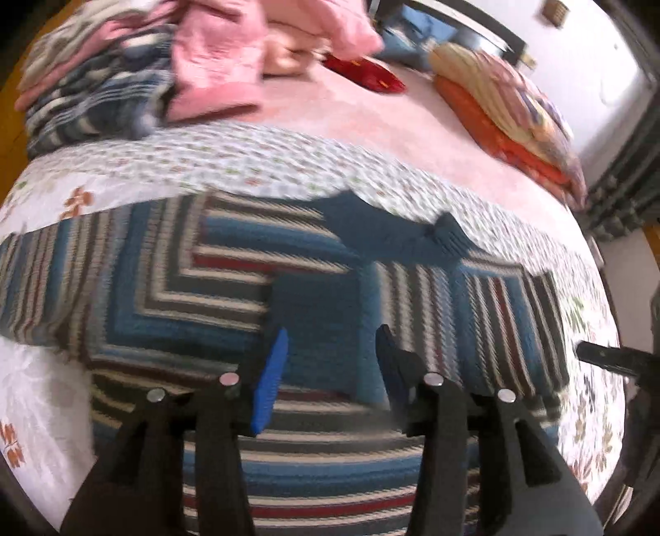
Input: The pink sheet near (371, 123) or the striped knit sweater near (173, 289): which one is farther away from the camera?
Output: the pink sheet
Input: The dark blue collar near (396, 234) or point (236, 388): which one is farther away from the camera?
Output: the dark blue collar near (396, 234)
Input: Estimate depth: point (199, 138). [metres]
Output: about 0.282 metres
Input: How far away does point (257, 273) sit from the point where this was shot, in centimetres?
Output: about 20.6 centimetres
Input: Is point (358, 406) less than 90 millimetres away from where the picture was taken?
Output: no
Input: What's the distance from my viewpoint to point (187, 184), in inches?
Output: about 9.6 inches
